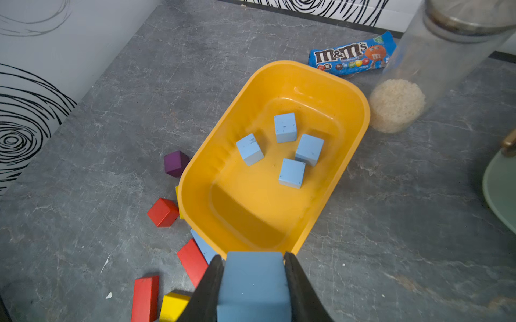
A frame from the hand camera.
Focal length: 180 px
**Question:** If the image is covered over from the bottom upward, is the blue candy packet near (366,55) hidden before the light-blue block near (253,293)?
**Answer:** no

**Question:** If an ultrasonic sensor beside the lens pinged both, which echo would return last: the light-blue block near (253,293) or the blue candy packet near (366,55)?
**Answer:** the blue candy packet

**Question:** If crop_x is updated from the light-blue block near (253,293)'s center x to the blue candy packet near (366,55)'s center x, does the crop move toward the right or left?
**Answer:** right

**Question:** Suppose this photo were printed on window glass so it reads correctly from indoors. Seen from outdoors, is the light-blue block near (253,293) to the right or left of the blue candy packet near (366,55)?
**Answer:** right

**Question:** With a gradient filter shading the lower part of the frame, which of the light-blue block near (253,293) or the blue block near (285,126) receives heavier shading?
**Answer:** the light-blue block

